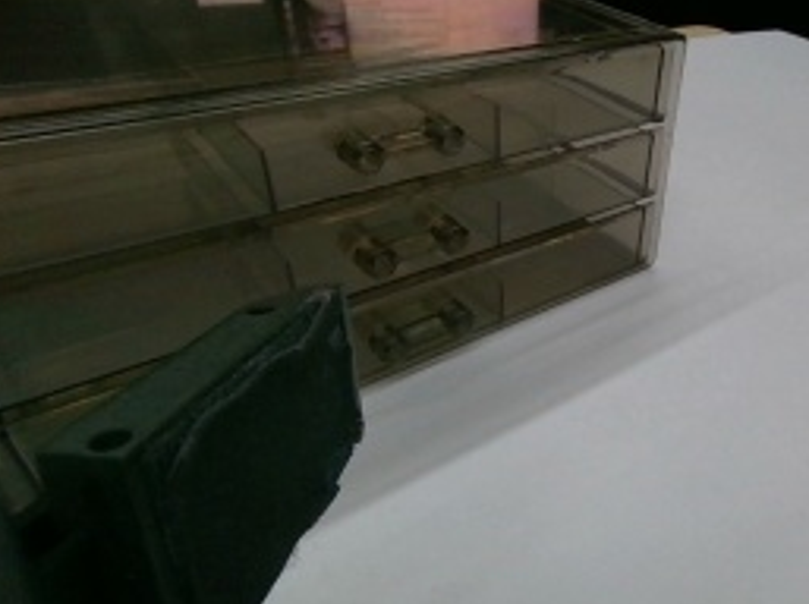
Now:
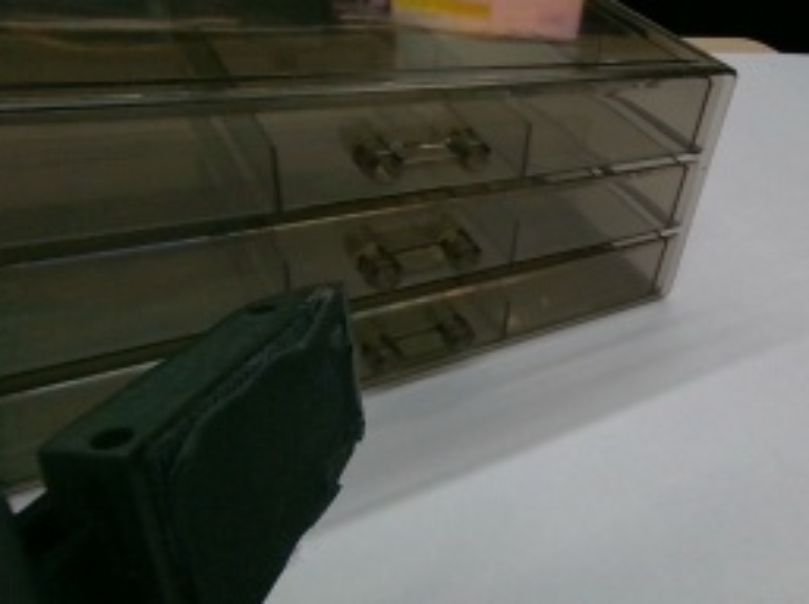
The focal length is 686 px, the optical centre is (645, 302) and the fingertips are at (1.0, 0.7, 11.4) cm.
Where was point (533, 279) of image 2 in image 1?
[521, 259]
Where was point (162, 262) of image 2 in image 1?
[168, 273]
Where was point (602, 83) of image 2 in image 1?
[557, 60]
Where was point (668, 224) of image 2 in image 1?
[643, 194]
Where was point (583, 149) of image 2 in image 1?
[551, 127]
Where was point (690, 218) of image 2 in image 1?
[664, 185]
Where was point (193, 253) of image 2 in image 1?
[194, 262]
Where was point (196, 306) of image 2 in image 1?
[199, 314]
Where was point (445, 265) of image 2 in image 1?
[437, 250]
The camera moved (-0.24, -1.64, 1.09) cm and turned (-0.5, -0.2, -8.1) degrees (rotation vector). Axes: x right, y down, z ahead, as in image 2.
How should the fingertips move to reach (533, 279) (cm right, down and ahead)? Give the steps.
Match in image 1: (521, 259)
Lens distortion: small
Without the rotation = (521, 259) rotated by (0.5, 0.2, 8.1) degrees = (531, 236)
Shift in y = 236 - 279 = -43 px
Pixels from centre = 236 - 302 = -66 px
Depth = (focal length * move down - pixels from centre * move ahead) / shift = (686 * (-1.64) - (-66) * 1.09) / (-43) = (-1125.04 - (-71.94)) / (-43) = -1053.1 / (-43) = 24.5 cm
Right of the camera = (x - centre x) * depth / focal length = (533 - 645) * 24.5 / 686 = -4.0 cm
Down from the camera = (y - centre y) * depth / focal length = (279 - 302) * 24.5 / 686 = -0.8 cm
Offset = (right, down, depth) - fingertips = (-4.0, -0.8, 24.5) - (1.0, 0.7, 11.4) = (-5.0, -1.5, 13.1) cm
Would the fingertips close on that exact spot? no
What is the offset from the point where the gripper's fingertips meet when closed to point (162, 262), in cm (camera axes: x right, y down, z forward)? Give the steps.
Match in image 1: (168, 273)
Lens distortion: small
Without the rotation = (168, 273) rotated by (0.5, 0.2, 8.1) degrees = (180, 200)
Shift in y = 200 - 262 = -62 px
Pixels from centre = 200 - 302 = -102 px
Depth = (focal length * move down - pixels from centre * move ahead) / shift = (686 * (-1.64) - (-102) * 1.09) / (-62) = (-1125.04 - (-111.18)) / (-62) = -1013.86 / (-62) = 16.4 cm
Right of the camera: about -11.7 cm
Down from the camera: about -1.0 cm
Offset = (right, down, depth) - fingertips = (-11.7, -1.0, 16.4) - (1.0, 0.7, 11.4) = (-12.7, -1.7, 5.0) cm
Would the fingertips close on that exact spot? no
